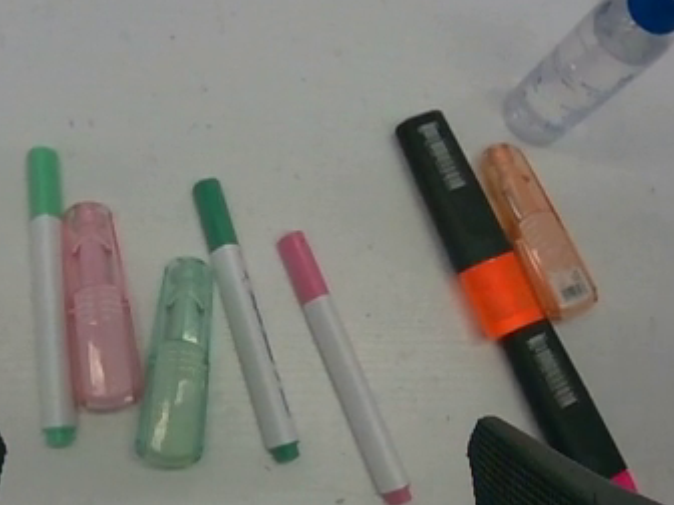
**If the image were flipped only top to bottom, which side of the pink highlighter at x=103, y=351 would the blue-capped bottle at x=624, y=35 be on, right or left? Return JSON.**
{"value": "right"}

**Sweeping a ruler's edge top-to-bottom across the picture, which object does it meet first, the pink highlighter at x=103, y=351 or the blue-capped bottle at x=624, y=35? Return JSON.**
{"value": "the blue-capped bottle"}

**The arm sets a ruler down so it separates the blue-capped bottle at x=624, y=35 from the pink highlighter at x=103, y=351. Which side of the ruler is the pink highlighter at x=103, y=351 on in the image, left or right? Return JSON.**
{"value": "left"}

